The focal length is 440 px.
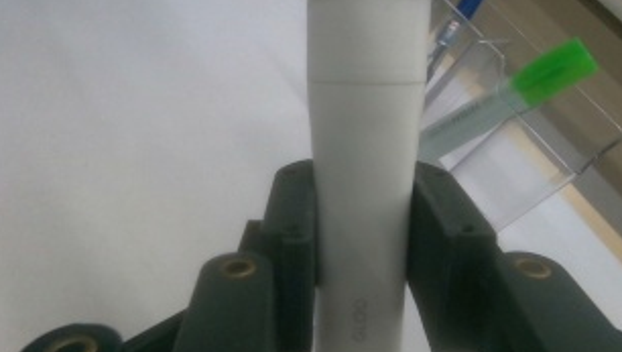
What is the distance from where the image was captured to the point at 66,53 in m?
0.219

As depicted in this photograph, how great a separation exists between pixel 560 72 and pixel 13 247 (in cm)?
26.8

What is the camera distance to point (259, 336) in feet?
0.175

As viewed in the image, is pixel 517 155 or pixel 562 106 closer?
pixel 517 155

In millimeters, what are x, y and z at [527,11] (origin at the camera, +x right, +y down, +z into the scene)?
(750, -571, 1495)

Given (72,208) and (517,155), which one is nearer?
(72,208)

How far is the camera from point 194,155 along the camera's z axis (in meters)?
0.219

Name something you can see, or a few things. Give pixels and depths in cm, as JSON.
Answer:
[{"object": "white glue-stick-like tube", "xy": [362, 176], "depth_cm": 7.7}]

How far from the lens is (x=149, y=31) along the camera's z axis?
259mm

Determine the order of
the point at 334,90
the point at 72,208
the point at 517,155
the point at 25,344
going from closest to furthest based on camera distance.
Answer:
the point at 334,90
the point at 25,344
the point at 72,208
the point at 517,155

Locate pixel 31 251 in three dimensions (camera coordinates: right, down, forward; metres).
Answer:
(-0.098, 0.026, 0.157)

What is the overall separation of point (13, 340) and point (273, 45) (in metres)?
0.236

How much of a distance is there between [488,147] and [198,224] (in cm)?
15.6

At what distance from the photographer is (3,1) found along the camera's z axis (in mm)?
220

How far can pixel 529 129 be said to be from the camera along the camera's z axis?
0.217m

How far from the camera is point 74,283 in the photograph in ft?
0.517

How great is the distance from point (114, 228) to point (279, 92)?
143mm

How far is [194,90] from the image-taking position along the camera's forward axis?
0.812 feet
